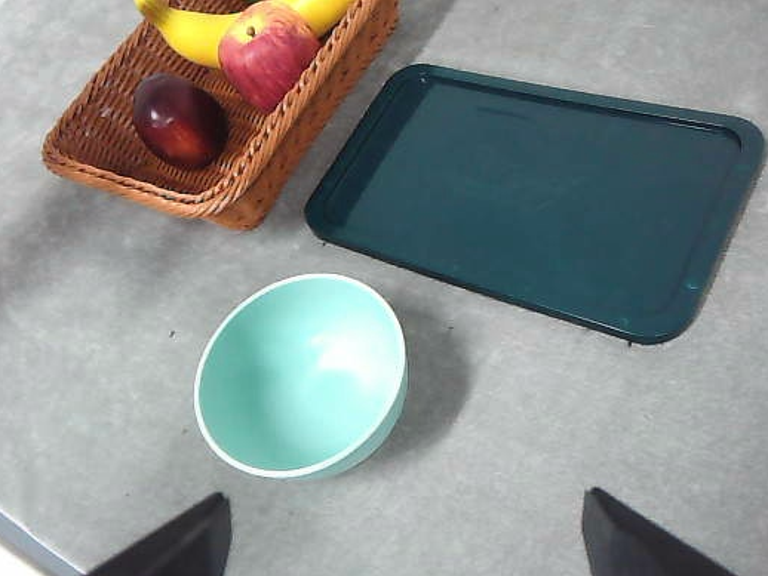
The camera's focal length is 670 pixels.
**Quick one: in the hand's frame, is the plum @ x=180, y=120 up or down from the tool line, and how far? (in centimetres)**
The up/down offset of the plum @ x=180, y=120 from the tool axis, in the tool frame, is 5.3 centimetres up.

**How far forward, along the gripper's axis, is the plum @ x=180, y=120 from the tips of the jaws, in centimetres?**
Approx. 40.8 centimetres.

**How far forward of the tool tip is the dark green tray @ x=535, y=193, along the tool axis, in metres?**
About 0.337 metres.

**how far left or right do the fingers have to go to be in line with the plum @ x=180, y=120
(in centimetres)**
16.3 centimetres left, more or less.

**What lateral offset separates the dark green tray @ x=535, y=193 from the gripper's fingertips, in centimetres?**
8.4 centimetres right to line up with the dark green tray @ x=535, y=193.

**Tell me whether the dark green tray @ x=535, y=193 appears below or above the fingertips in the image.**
In the image, the dark green tray @ x=535, y=193 is above the fingertips.

